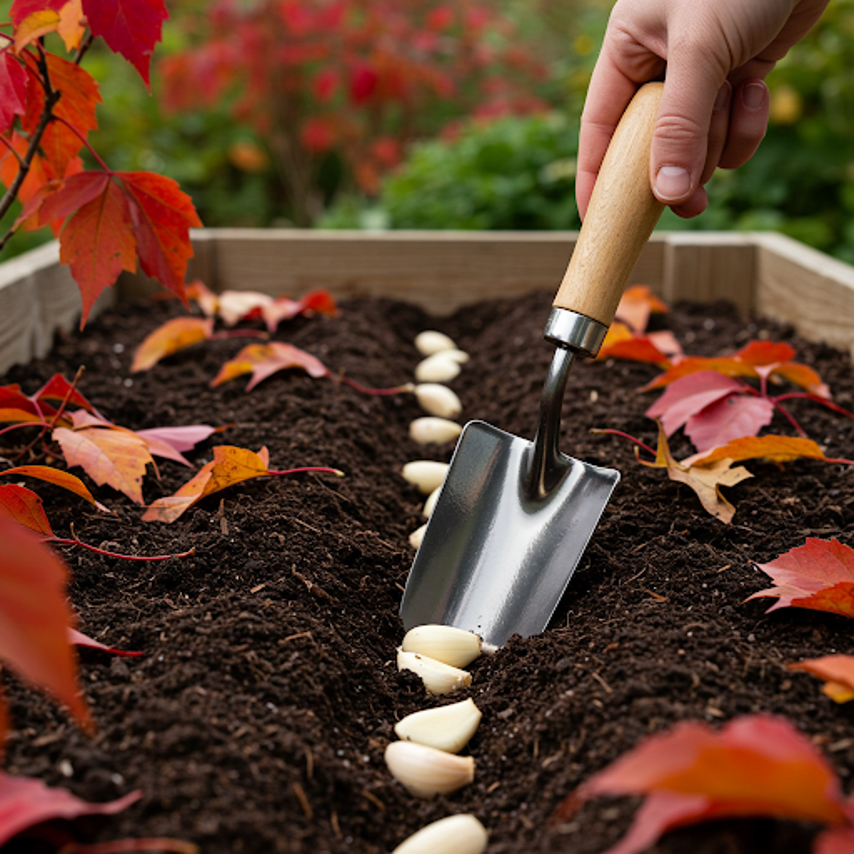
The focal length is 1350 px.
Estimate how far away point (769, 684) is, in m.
0.479
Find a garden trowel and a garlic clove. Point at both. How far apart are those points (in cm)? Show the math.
Garden trowel: pixel (521, 479), depth ≈ 60.6 cm
Garlic clove: pixel (427, 768), depth ≈ 48.6 cm
Difference across the image ≈ 10.7 cm
Depth difference = 60.6 - 48.6 = 12.0 cm
Total distance = √(difference across the image² + depth difference²) = √(10.7² + 12.0²) = 16.1 cm
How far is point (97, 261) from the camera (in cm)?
58.7
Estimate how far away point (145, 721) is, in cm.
45.5
